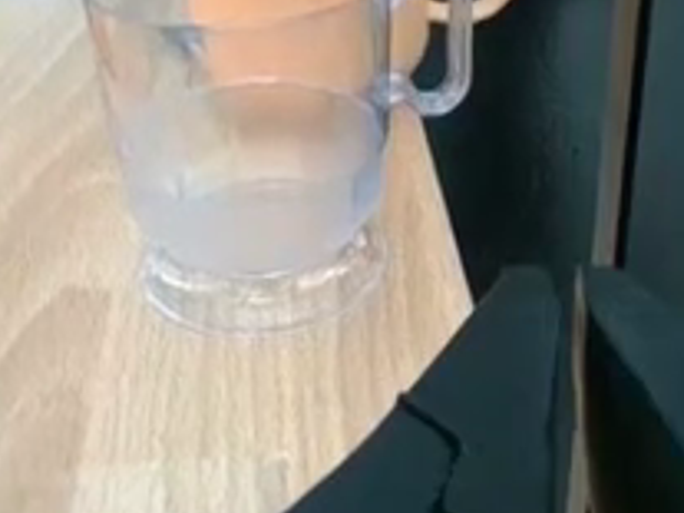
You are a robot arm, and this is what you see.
Estimate how far from the lens point (530, 256) is. [centimeters] No need to be exact. Use a full sentence.
=> Judging by eye, point (530, 256) is 37 centimetres from the camera.
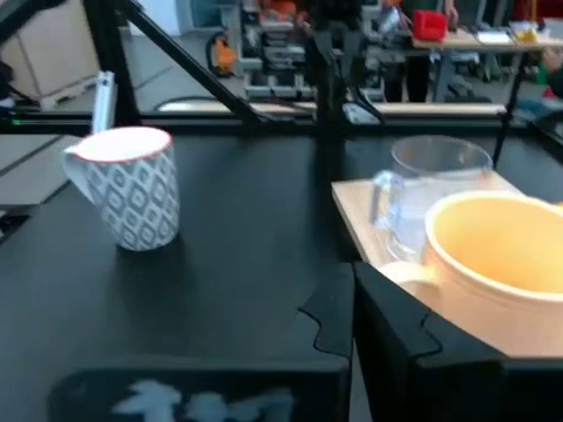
Estimate how far from the lens the white mug at (127, 189) is. [centimeters] No need to be exact. Use a full sentence.
=> Judging by eye, the white mug at (127, 189) is 35 centimetres from the camera.
